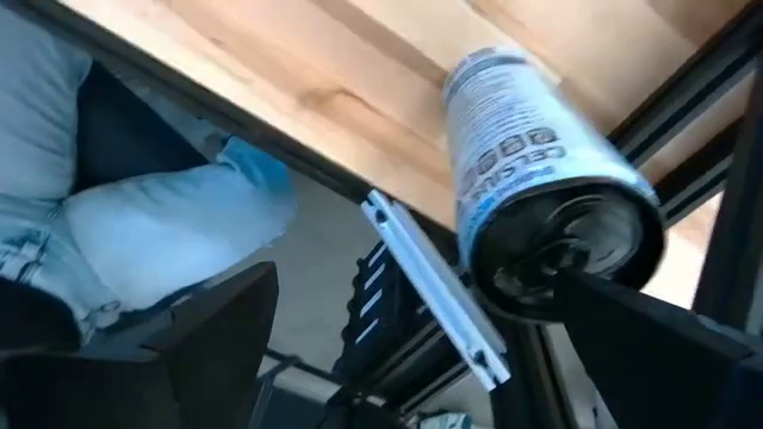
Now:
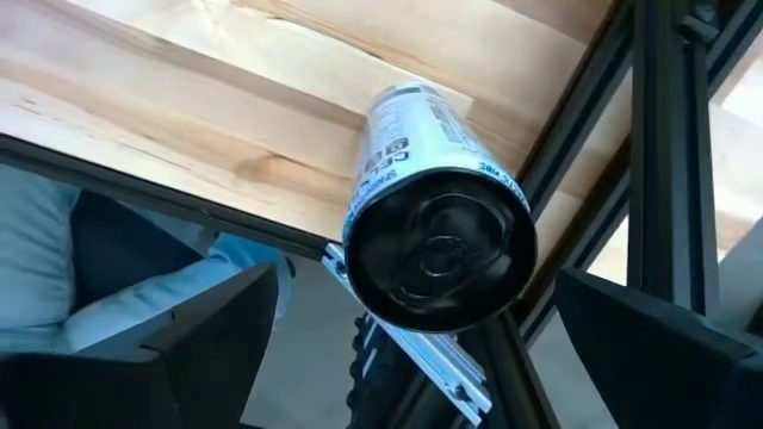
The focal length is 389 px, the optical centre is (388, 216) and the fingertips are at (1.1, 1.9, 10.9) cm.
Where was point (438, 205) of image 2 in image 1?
[582, 209]
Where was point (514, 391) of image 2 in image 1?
[537, 369]
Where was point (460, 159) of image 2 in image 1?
[619, 170]
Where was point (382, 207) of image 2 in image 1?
[530, 201]
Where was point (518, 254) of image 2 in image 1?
[635, 263]
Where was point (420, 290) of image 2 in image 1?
[531, 282]
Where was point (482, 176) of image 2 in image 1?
[638, 192]
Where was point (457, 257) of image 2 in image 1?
[581, 260]
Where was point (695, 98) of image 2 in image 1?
out of view
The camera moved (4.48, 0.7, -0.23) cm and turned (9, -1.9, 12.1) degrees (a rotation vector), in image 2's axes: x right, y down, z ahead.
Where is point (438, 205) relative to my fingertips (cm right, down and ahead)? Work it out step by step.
Match in image 1: (582, 209)
Lens distortion: small
Without the rotation = (582, 209) rotated by (-9, 1.9, -12.1) degrees = (599, 227)
Parallax in x = 599 − 438 = 161 px
Pixels from centre = 599 − 388 = 211 px
Depth = (focal length × move right − pixels from centre × move ahead) ÷ parallax = (389 × 4.48 − 211 × (-0.23)) ÷ 161 = (1742.72 − (-48.53)) ÷ 161 = 1791.25 ÷ 161 = 11.1 cm
Right of the camera = (x − centre x) × depth ÷ focal length = (438 − 388) × 11.1 ÷ 389 = 1.4 cm
Down from the camera = (y − centre y) × depth ÷ focal length = (205 − 216) × 11.1 ÷ 389 = -0.3 cm
From the fingertips = (right, down, depth) − fingertips = (1.4, -0.3, 11.1) − (1.1, 1.9, 10.9) = (0.3, -2.2, 0.2) cm
Would the fingertips close on that exact spot? no
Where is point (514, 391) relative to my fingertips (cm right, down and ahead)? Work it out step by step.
Match in image 1: (537, 369)
Lens distortion: small
Without the rotation = (537, 369) rotated by (-9, 1.9, -12.1) degrees = (602, 407)
Parallax in x = 602 − 514 = 88 px
Pixels from centre = 602 − 388 = 214 px
Depth = (focal length × move right − pixels from centre × move ahead) ÷ parallax = (389 × 4.48 − 214 × (-0.23)) ÷ 88 = (1742.72 − (-49.22)) ÷ 88 = 1791.94 ÷ 88 = 20.4 cm
Right of the camera = (x − centre x) × depth ÷ focal length = (514 − 388) × 20.4 ÷ 389 = 6.6 cm
Down from the camera = (y − centre y) × depth ÷ focal length = (391 − 216) × 20.4 ÷ 389 = 9.2 cm
From the fingertips = (right, down, depth) − fingertips = (6.6, 9.2, 20.4) − (1.1, 1.9, 10.9) = (5.5, 7.3, 9.5) cm
Would the fingertips close on that exact spot? no
